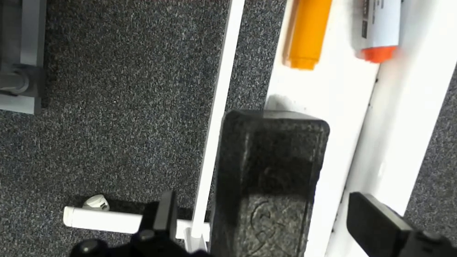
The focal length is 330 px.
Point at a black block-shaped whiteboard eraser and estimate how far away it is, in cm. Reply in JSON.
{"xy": [272, 182], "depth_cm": 16.9}
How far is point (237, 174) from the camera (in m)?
0.17
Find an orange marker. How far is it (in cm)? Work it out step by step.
Position in the image: (309, 32)
Opposite edges: (294, 29), (324, 35)
Size in pixels = sqrt((324 - 294)^2 + (35 - 29)^2) = 31 px
Real size: about 1.7 cm
Distance = focal length * real size / size in pixels = 330 * 1.7 / 31 = 18.1 cm
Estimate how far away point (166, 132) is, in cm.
90.4
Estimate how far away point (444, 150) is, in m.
1.03
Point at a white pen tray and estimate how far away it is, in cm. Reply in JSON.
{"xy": [339, 118], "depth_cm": 20.6}
